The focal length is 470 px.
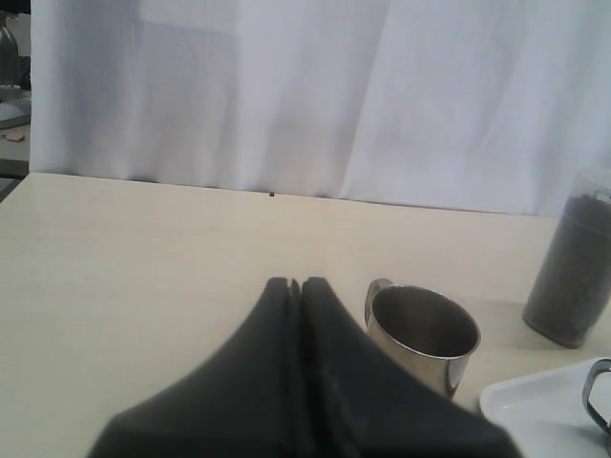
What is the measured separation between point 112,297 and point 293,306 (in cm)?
39.5

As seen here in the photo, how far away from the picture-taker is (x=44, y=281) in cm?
45.3

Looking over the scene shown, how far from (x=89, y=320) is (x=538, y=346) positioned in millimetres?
428

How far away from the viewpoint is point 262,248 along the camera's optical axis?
56.5cm

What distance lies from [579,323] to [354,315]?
0.220m

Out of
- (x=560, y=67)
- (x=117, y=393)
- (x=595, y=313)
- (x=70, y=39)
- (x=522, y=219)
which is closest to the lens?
(x=117, y=393)

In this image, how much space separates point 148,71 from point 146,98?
0.036 metres

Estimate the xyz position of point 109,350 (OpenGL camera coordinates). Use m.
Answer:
(-0.158, -0.116, -0.386)

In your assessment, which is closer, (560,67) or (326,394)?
(326,394)

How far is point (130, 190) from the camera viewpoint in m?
0.655

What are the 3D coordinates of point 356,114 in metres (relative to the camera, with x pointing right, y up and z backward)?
(0.075, 0.133, -0.666)

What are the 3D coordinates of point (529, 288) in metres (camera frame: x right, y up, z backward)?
(0.273, -0.097, -0.573)

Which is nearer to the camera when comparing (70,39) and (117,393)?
(117,393)

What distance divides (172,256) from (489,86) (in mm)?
490

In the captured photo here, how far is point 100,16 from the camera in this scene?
1.877 ft

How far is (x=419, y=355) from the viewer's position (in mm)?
312

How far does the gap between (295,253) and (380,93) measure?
0.260 meters

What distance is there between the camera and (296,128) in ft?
2.183

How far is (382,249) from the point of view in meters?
0.607

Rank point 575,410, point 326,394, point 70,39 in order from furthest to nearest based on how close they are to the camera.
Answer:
point 70,39 > point 575,410 > point 326,394

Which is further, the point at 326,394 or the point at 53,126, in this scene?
the point at 53,126

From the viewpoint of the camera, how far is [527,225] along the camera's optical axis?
0.747 metres

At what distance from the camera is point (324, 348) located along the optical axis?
0.267 ft
